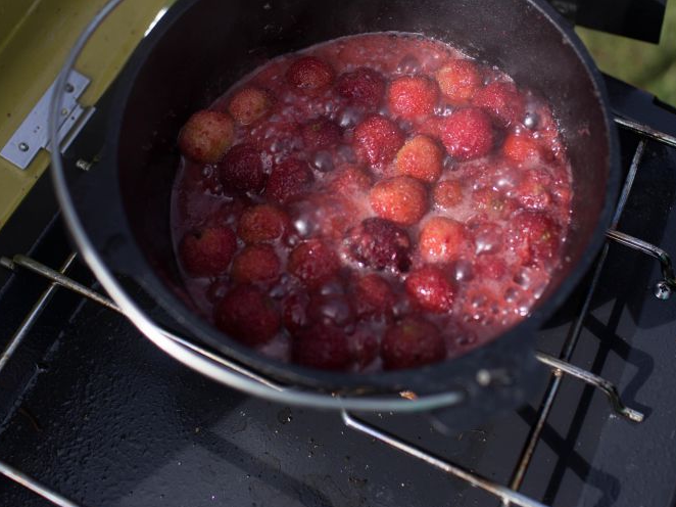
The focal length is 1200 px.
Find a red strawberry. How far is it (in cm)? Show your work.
Location: (379, 245)
Edges: (349, 234), (408, 256)
Apparent span = √((408 − 349)² + (256 − 234)²) = 63 px
Physical span ≈ 3.1 cm
Distance = focal length × physical span / apparent span = 1200 × 3.1 / 63 = 59.0 cm
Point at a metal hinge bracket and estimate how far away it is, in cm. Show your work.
Location: (38, 123)
Edges: (8, 162), (89, 83)
Apparent span = √((89 − 8)² + (162 − 83)²) = 113 px
Physical span ≈ 5.9 cm
Distance = focal length × physical span / apparent span = 1200 × 5.9 / 113 = 62.7 cm
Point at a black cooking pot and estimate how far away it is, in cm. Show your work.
Location: (300, 17)
Edges: (121, 93), (614, 151)
Apparent span = √((614 − 121)² + (151 − 93)²) = 496 px
Physical span ≈ 24.6 cm
Distance = focal length × physical span / apparent span = 1200 × 24.6 / 496 = 59.5 cm
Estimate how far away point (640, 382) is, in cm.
57.4
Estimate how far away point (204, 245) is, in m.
0.58
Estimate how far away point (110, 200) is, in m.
0.52
